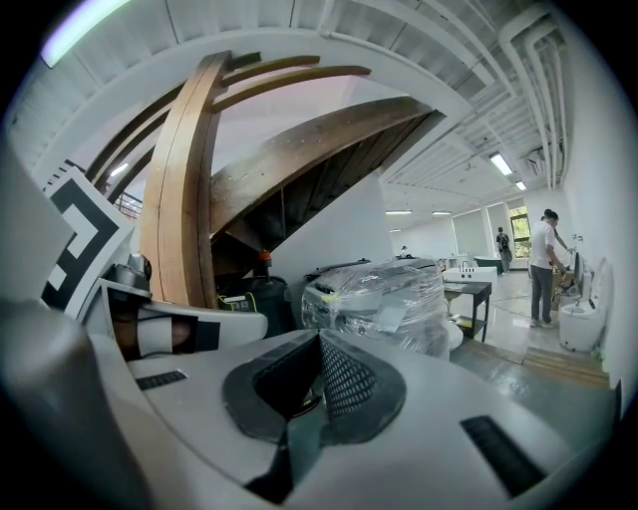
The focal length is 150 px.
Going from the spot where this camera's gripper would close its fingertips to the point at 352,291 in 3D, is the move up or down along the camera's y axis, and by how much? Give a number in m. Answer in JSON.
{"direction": "down", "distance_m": 0.072}

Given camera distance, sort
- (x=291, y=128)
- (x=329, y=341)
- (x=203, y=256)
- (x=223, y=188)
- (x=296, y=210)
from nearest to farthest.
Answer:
(x=329, y=341) → (x=203, y=256) → (x=223, y=188) → (x=291, y=128) → (x=296, y=210)

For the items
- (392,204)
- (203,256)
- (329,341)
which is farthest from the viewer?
(392,204)

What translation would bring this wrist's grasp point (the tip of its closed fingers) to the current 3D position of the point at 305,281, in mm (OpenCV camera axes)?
(-143, 241, 1595)

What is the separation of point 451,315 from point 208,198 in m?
2.747

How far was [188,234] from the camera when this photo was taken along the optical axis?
0.302 meters

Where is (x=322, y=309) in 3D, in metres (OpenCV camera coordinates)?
(0.016, 0.221, 0.602)

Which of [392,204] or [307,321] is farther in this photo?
[392,204]

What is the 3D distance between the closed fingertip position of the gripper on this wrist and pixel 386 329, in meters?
0.488

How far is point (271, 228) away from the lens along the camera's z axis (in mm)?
1161

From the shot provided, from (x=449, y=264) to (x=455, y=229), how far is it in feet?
4.706

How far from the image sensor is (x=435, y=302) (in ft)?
1.901

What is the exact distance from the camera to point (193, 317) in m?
0.075

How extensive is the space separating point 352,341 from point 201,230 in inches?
18.35

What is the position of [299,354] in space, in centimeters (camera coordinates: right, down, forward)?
(-1.2, 6.1, 8.3)

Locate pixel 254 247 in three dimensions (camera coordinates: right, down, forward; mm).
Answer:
(-449, -58, 1011)

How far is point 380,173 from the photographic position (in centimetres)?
211.0

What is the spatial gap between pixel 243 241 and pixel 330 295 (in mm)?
517

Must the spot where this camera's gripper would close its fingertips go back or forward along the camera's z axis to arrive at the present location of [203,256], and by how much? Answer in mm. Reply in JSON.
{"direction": "forward", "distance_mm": 258}

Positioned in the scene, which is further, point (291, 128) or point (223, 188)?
point (291, 128)

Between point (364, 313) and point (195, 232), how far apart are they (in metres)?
0.571

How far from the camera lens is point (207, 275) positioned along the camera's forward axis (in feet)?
1.221

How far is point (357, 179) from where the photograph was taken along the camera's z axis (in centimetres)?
186.4

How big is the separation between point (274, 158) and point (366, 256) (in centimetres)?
169.7

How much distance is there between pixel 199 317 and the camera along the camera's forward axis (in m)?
0.077

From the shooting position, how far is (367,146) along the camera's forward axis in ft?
2.931

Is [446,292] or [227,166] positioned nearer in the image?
[227,166]
